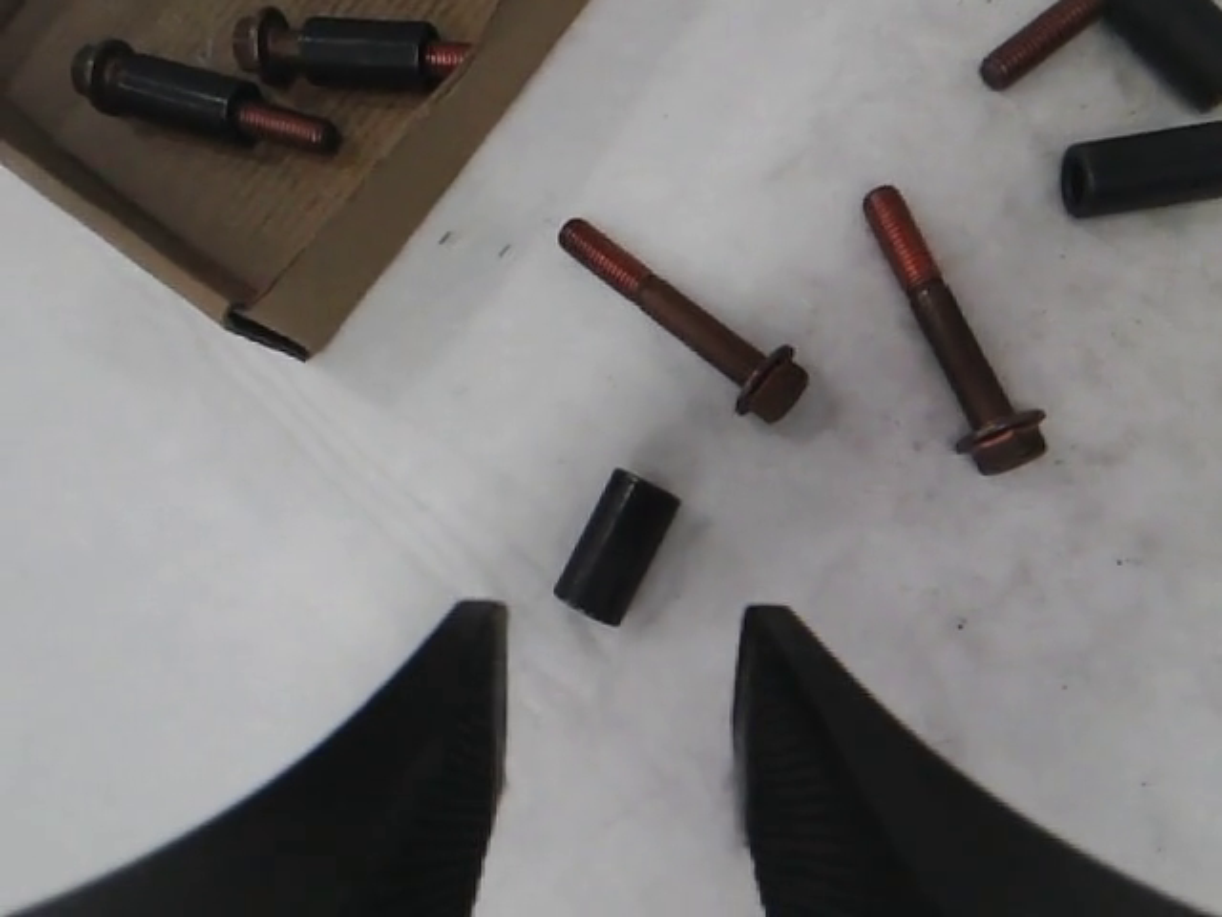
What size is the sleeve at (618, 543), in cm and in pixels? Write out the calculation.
Actual span ≈ 3.3 cm
Edge pixels: (584, 612), (649, 482)
Span in the image = √((649 - 584)² + (612 - 482)²) = 145 px
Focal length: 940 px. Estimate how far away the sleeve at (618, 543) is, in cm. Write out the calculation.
Depth = focal length · actual span / span in the image = 940 · 3.3 / 145 = 21.4 cm
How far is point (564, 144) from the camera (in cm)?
25.2
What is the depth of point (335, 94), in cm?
26.3
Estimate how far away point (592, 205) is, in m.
0.25
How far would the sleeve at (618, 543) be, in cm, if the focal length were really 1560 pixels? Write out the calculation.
Depth = focal length · actual span / span in the image = 1560 · 3.3 / 145 = 35.5 cm
